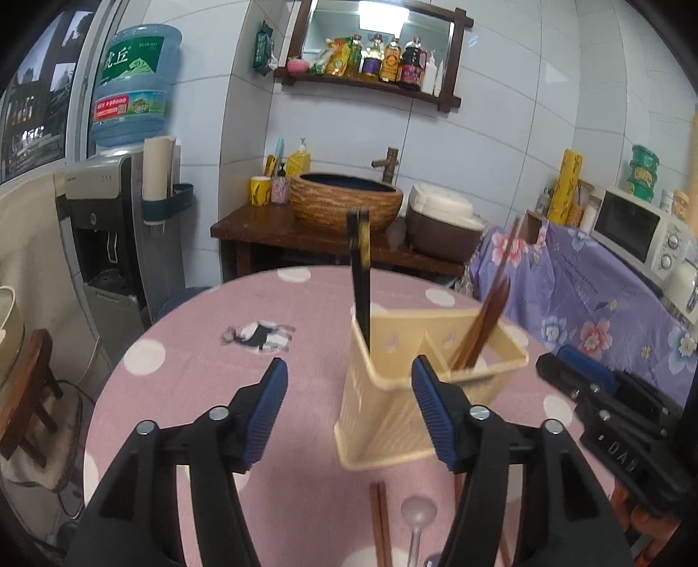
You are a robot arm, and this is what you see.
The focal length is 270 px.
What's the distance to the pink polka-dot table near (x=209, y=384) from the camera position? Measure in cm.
about 28.5 centimetres
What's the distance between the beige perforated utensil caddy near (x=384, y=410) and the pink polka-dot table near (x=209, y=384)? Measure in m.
about 0.233 metres
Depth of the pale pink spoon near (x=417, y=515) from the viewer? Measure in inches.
about 7.3 inches
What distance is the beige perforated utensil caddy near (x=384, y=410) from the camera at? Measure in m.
about 0.165 metres
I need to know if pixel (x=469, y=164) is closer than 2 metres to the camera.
yep
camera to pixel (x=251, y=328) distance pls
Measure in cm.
about 38.7 centimetres
